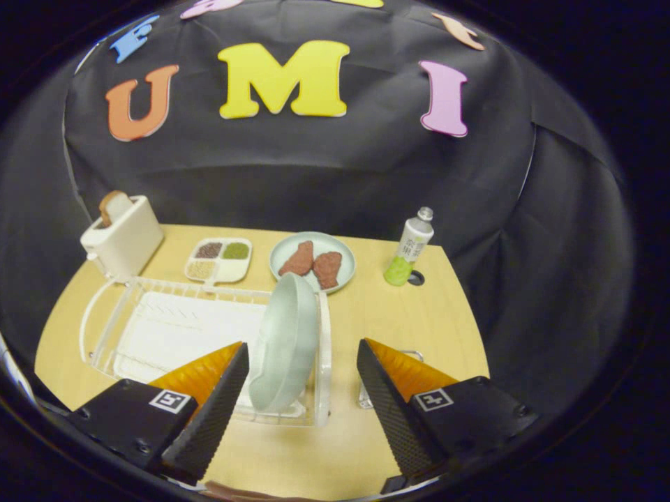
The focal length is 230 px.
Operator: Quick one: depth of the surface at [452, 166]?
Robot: Around 23.7 in.
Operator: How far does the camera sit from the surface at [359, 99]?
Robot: Around 18.2 in.
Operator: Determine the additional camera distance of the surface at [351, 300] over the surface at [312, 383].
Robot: Around 7.0 in.
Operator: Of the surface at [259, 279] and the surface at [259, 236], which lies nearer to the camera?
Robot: The surface at [259, 279].
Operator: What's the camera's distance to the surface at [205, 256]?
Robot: Around 19.3 in.
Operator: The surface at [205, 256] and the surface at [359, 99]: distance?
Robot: Around 24.6 in.
